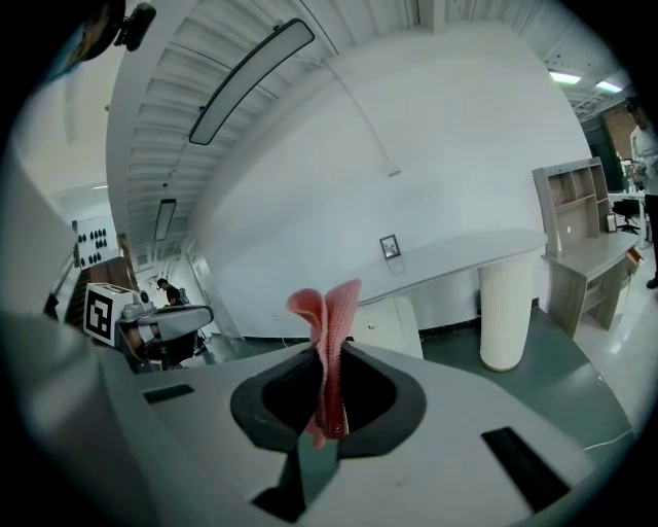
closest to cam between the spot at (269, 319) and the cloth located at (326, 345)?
the cloth located at (326, 345)

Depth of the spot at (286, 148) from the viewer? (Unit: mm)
I'd say 1177 mm.

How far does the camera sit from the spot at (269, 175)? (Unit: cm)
It's roughly 132 cm from the lens.

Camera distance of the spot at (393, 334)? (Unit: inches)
Roughly 27 in from the viewpoint.

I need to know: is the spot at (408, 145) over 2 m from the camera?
no

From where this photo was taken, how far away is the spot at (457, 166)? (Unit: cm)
73 cm from the camera.

